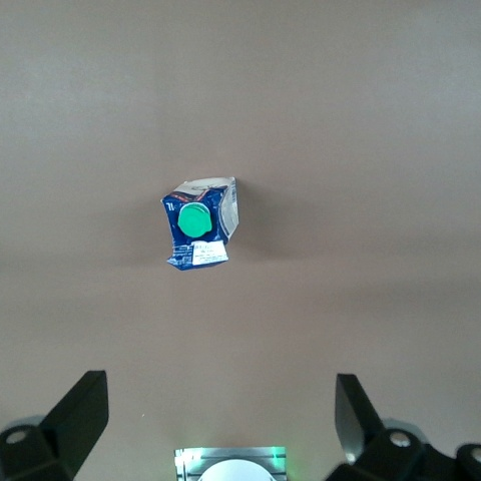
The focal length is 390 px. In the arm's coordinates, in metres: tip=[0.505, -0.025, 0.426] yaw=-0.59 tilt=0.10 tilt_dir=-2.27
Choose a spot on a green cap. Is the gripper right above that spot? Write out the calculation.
Green cap: at (193, 220)
Spot straight below the gripper: (243, 221)
Offset right in the picture ≈ -0.044 m
Offset up in the picture ≈ 0.034 m
Picture right, in the arm's axes = (cos(yaw), sin(yaw)) = (cos(-0.59), sin(-0.59)) = (0.831, -0.556)
Picture up, in the arm's axes = (-sin(yaw), cos(yaw)) = (0.556, 0.831)
Move = offset right × picture right + offset up × picture up = -0.044 × (0.831, -0.556) + 0.034 × (0.556, 0.831) = (-0.018, 0.053) m
New position = tip + move = (0.505, -0.025) + (-0.018, 0.053) = (0.487, 0.028) m
Length of the move = √((-0.018)² + 0.053²) = 0.056 m
Lined up (within 0.02 m)? 0.056 ≥ 0.02, so no
